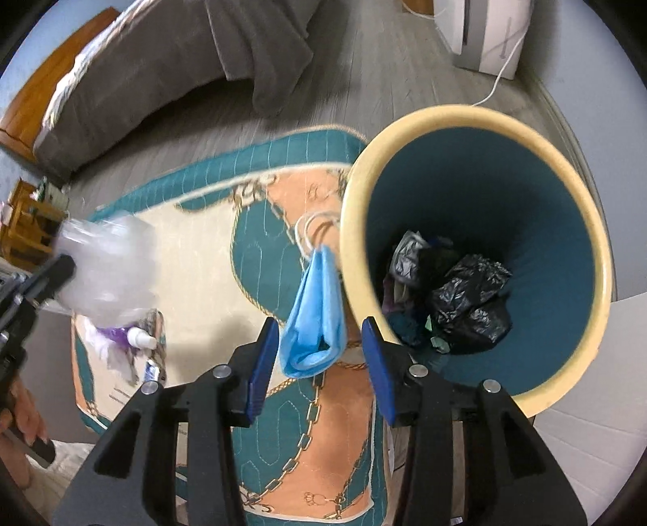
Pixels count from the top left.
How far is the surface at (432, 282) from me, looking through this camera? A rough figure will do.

12 inches

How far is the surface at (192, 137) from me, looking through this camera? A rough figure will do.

26 inches

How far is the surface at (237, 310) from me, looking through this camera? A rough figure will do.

8 inches

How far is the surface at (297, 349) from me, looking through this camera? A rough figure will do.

5 inches

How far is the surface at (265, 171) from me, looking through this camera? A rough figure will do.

9 inches

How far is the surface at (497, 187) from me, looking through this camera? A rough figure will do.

9 inches

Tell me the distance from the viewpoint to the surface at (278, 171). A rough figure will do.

9 inches

